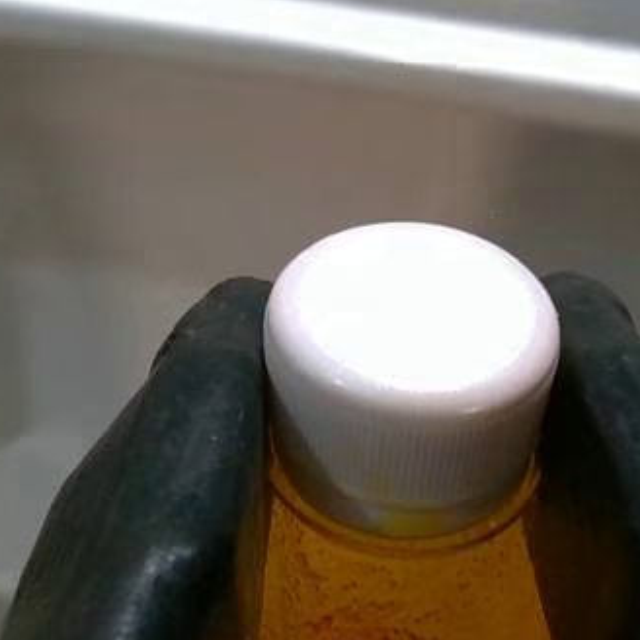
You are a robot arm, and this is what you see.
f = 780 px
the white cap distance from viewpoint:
7 cm
